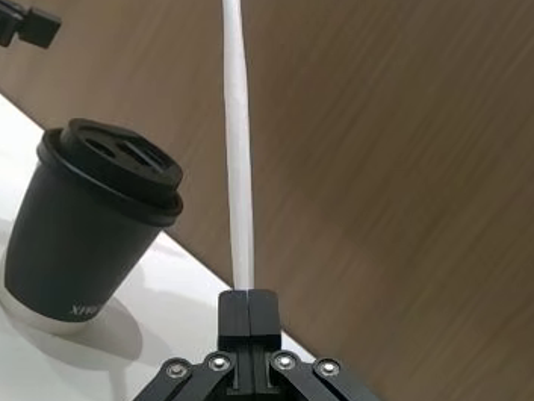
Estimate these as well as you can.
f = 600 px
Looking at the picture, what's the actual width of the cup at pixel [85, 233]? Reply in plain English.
The width of the cup at pixel [85, 233] is 7.3 cm.
